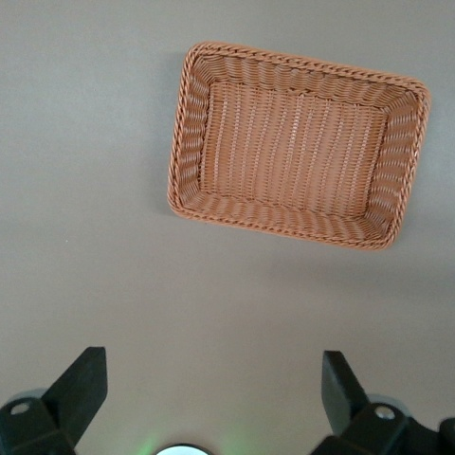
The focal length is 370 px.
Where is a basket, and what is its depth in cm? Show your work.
Position in the image: (293, 146)
Opposite edges: (175, 125), (415, 168)
Size in pixels = √((415 − 175)² + (168 − 125)²) = 244 px
Physical size ≈ 34.2 cm
Depth = focal length × physical size ÷ size in pixels = 370 × 34.2 ÷ 244 = 51.9 cm
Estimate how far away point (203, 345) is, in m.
0.649
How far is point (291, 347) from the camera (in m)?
0.646
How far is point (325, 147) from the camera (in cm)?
57.2
